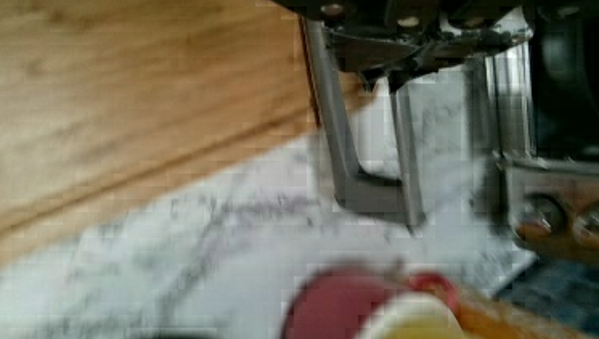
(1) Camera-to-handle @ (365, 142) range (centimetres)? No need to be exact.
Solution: The camera is 40 centimetres from the handle @ (365, 142).
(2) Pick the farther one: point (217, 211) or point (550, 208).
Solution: Point (550, 208) is deeper.
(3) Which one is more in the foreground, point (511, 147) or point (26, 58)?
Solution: Point (26, 58) is in front.
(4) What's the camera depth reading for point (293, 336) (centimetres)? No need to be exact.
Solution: That's 36 centimetres.
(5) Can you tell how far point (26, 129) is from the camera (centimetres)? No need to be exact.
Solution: About 26 centimetres.
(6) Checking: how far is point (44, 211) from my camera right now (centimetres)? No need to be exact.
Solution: I'd say 27 centimetres.
